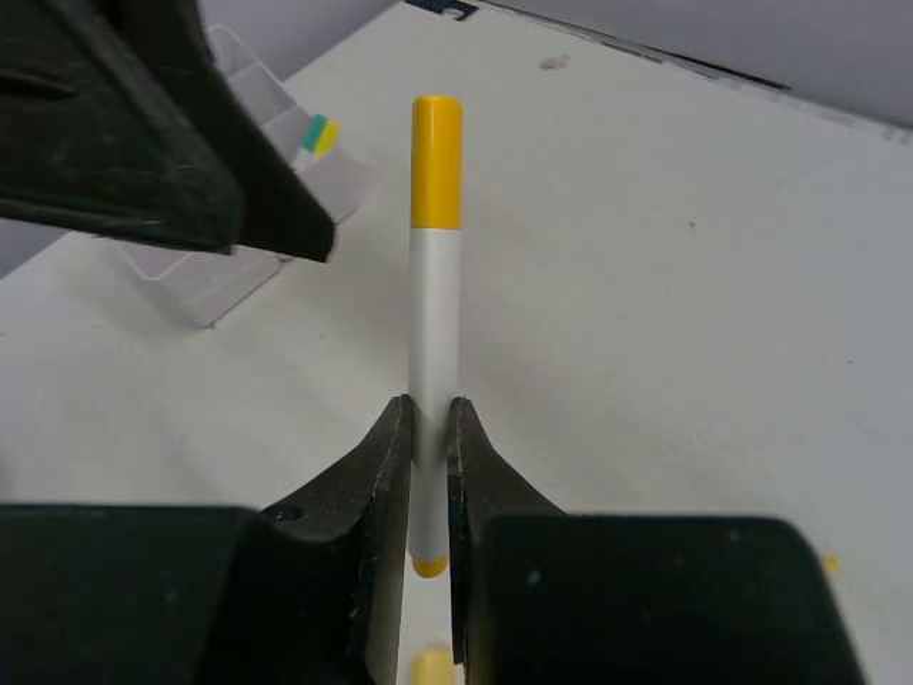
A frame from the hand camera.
> Edge to edge, how wide is the short yellow marker located at (435,114), in millimeters? Answer in JSON.
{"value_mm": 12}
> Looking at this picture, how long is the short yellow marker located at (435,114), in millimeters? Answer in JSON.
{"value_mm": 122}
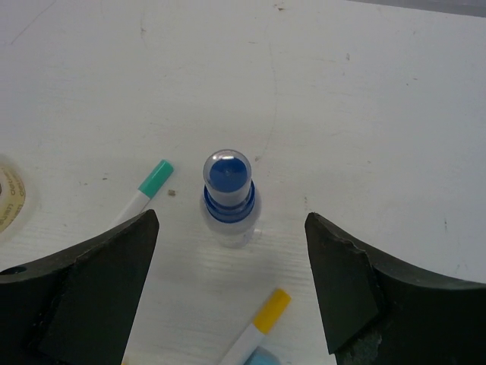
> Looking at this picture, how long is the yellow cap, in millimeters? Answer in JSON.
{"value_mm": 31}
